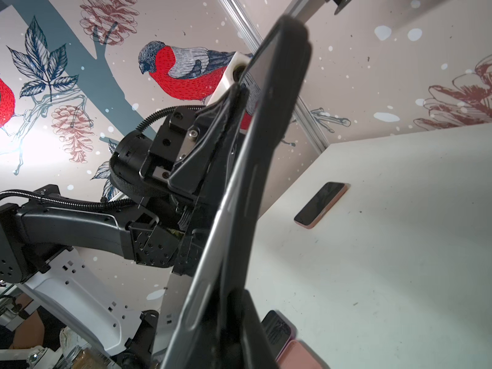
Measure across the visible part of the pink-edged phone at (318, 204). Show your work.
Real size: about 15.0 cm
Opposite edges: (301, 225), (339, 182)
Apparent size = sqrt((339 - 301)^2 + (225 - 182)^2) = 57 px
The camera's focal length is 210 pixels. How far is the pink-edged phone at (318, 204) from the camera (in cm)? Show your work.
Distance = focal length * real size / apparent size = 210 * 15.0 / 57 = 55.3 cm
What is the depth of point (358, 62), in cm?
53.7
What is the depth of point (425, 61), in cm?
43.1
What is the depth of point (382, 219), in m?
0.393
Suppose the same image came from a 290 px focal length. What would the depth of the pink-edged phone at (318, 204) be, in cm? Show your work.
Distance = focal length * real size / apparent size = 290 * 15.0 / 57 = 76.3 cm
